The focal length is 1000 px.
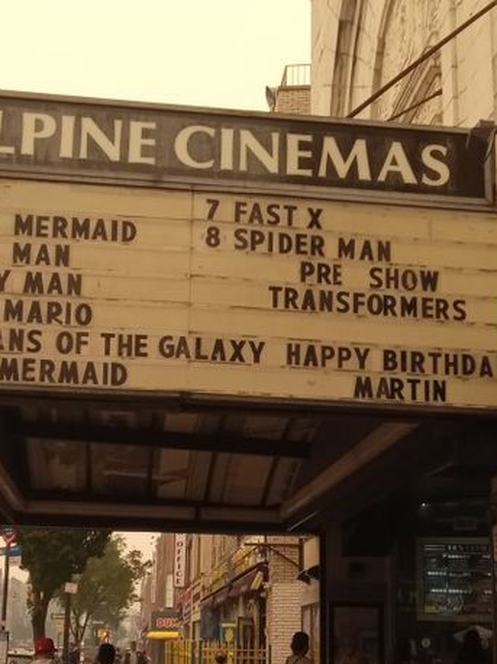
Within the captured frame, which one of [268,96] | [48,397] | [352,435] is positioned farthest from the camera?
[268,96]

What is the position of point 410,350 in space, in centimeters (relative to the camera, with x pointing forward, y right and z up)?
(701, 114, -13)

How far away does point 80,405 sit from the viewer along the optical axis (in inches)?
272

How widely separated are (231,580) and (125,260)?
20275mm

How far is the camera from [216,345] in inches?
269

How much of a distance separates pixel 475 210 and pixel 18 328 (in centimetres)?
340

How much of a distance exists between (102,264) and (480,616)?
7.88 m

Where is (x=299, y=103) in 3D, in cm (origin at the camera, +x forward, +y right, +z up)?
(2724, 135, 598)

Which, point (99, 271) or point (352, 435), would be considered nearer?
point (99, 271)

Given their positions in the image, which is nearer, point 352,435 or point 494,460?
point 494,460

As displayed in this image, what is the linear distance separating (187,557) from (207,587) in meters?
12.8

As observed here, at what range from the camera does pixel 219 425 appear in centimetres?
1057

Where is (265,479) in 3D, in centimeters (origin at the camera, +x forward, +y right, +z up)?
(1292, 23, -193)

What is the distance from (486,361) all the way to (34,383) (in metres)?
3.14

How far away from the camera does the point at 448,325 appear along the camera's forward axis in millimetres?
7125

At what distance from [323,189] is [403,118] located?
4706mm

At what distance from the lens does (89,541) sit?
3023cm

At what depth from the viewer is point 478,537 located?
12.5 m

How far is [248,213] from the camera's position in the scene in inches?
280

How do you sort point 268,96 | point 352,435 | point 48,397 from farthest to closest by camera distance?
1. point 268,96
2. point 352,435
3. point 48,397

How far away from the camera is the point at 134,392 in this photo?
6.62m

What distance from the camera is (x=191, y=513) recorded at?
14.5 meters
